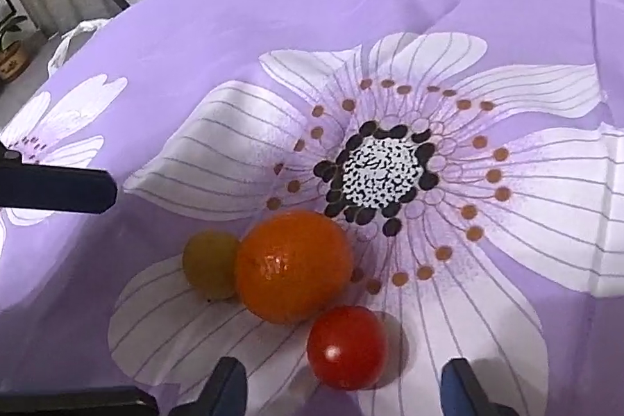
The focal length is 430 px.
Q: Reading the image from its right edge, does the green fruit at (209, 255) come later than the red tomato at (348, 349)?
A: yes
Q: To slide the green fruit at (209, 255) horizontally in the image until it touches the red tomato at (348, 349), which way does the green fruit at (209, 255) move, right or left?
A: right
Q: If the photo is rotated 90 degrees clockwise, which ends up farther right: the green fruit at (209, 255) or the red tomato at (348, 349)?
A: the green fruit
Q: If fog creeps into the image from the bottom edge, which of the green fruit at (209, 255) or the red tomato at (348, 349) is swallowed first?
A: the red tomato
